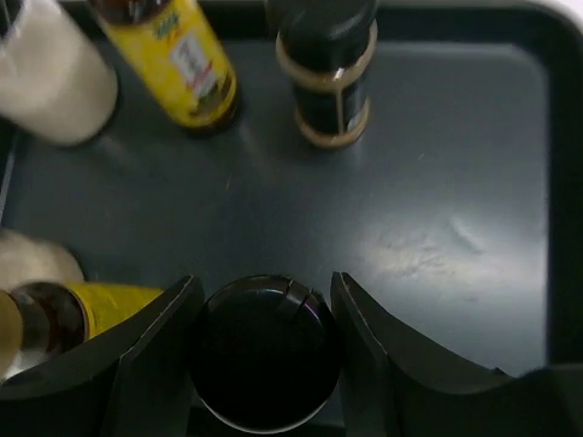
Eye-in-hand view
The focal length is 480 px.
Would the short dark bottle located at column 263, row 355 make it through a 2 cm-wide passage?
no
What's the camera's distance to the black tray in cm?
22.8 cm
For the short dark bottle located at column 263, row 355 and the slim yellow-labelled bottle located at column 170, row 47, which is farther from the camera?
the slim yellow-labelled bottle
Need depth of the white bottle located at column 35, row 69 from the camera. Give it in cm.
22.3 cm
